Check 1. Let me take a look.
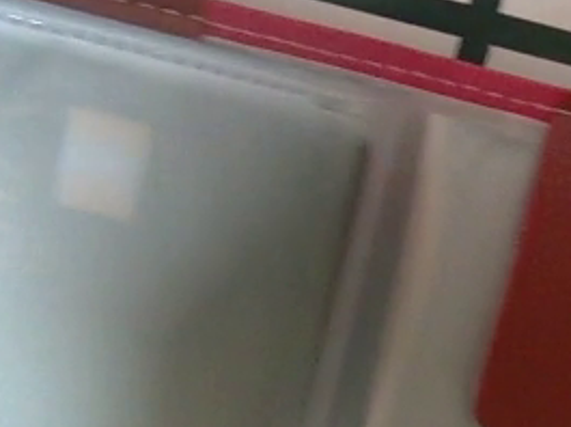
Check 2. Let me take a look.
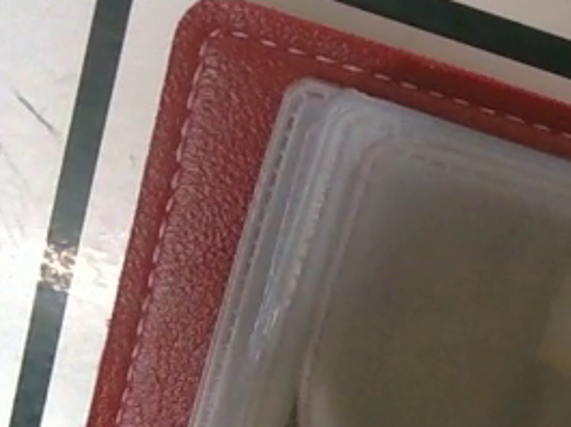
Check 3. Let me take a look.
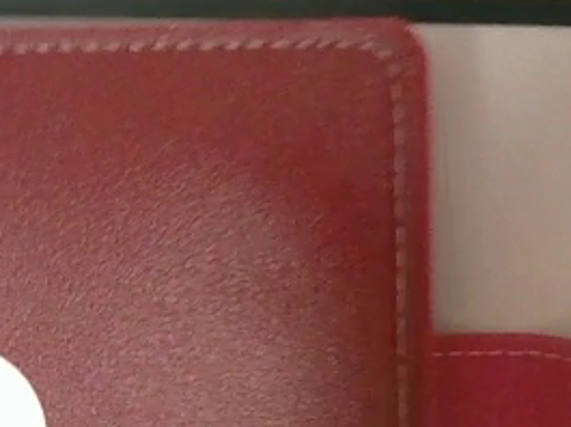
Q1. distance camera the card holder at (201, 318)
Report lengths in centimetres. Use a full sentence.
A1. The depth of the card holder at (201, 318) is 11.4 cm.

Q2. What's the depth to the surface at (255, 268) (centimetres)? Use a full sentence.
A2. In this image, the depth of the surface at (255, 268) is roughly 11.1 cm.

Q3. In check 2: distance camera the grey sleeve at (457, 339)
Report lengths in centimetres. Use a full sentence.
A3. Looking through the camera, the grey sleeve at (457, 339) is about 8.6 cm away.

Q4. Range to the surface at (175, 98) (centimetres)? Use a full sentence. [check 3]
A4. In camera coordinates, the surface at (175, 98) has a depth of 10.9 cm.

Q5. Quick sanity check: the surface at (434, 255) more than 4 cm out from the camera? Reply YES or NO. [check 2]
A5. YES

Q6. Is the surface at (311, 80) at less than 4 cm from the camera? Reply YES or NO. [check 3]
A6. NO

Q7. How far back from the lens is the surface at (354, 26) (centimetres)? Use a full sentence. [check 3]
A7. Judging by eye, the surface at (354, 26) is 10.6 cm from the camera.

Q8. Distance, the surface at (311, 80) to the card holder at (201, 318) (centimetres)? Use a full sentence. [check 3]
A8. The surface at (311, 80) and the card holder at (201, 318) sit about 3.4 cm from each other.

